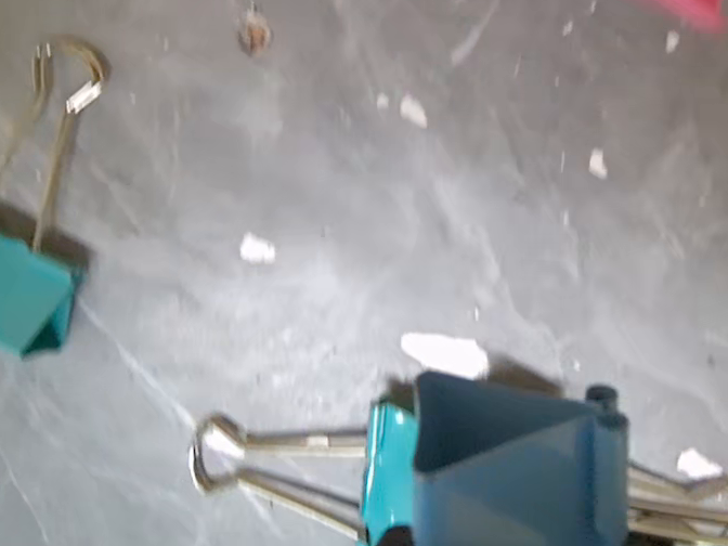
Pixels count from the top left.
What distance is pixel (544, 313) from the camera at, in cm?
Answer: Depth: 21.0 cm.
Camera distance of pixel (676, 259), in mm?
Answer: Around 197 mm.
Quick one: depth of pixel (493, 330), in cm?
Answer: I'd say 21.4 cm.
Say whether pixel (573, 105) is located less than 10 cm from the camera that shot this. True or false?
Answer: False
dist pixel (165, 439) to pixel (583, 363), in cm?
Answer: I'd say 12.8 cm.
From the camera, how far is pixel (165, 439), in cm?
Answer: Its depth is about 24.6 cm.
